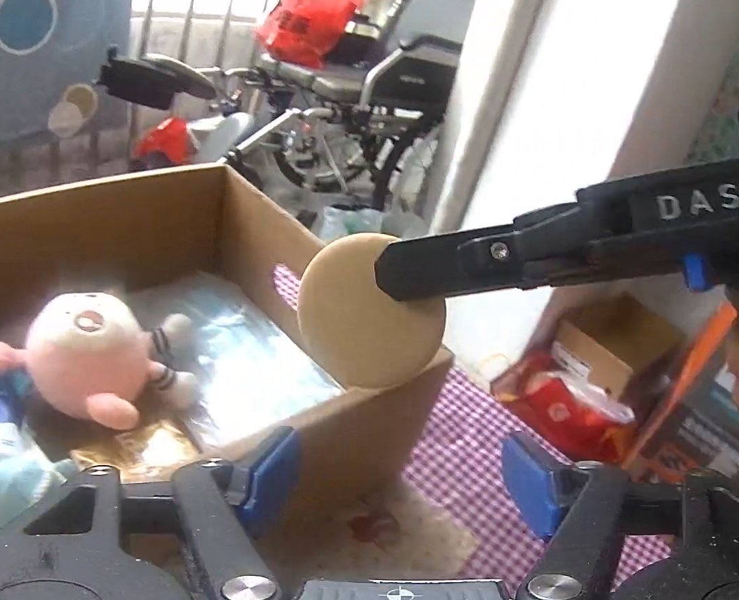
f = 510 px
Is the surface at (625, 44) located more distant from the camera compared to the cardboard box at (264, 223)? yep
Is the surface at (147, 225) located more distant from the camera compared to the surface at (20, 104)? nope
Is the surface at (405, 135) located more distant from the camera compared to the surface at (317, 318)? yep
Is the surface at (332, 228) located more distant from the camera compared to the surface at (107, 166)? nope
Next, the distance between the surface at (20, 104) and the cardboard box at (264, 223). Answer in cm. 140.4 centimetres
